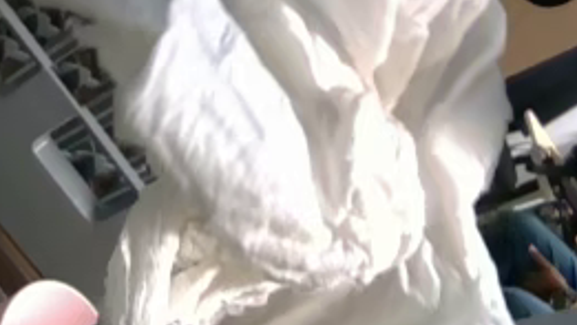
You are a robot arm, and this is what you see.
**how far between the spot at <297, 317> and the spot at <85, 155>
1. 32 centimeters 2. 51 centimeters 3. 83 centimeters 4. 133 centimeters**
1

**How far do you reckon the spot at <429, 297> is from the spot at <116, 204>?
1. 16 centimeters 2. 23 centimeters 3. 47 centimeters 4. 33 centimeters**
4

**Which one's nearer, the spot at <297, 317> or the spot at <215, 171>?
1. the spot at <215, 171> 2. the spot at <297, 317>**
1

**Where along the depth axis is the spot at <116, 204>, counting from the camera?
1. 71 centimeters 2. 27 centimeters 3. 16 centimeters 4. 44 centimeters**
4

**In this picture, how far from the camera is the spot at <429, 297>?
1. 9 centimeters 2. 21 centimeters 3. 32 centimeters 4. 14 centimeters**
4

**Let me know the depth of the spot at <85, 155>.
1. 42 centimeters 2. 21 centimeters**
1

